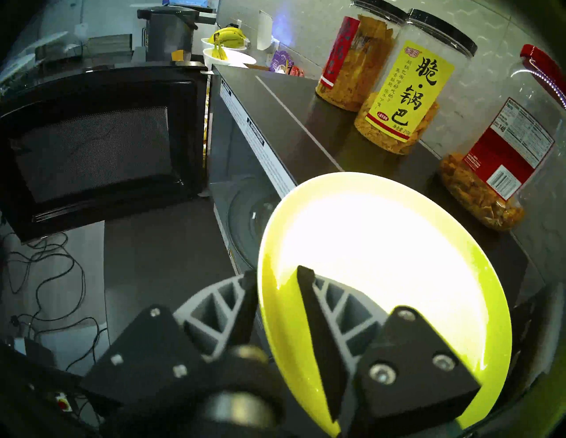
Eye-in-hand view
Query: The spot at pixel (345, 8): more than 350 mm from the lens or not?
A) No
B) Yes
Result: B) Yes
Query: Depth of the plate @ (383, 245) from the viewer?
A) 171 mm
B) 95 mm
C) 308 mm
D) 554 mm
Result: A) 171 mm
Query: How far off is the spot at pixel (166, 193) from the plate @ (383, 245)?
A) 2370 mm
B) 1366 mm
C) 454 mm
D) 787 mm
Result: C) 454 mm
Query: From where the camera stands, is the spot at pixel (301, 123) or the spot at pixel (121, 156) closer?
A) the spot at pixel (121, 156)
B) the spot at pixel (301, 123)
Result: B) the spot at pixel (301, 123)
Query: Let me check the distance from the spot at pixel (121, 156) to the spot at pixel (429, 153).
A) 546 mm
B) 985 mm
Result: A) 546 mm
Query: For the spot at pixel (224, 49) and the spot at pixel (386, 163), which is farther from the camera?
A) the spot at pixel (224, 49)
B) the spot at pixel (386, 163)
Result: A) the spot at pixel (224, 49)
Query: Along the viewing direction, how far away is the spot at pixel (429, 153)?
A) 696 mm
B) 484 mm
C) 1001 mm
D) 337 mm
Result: D) 337 mm
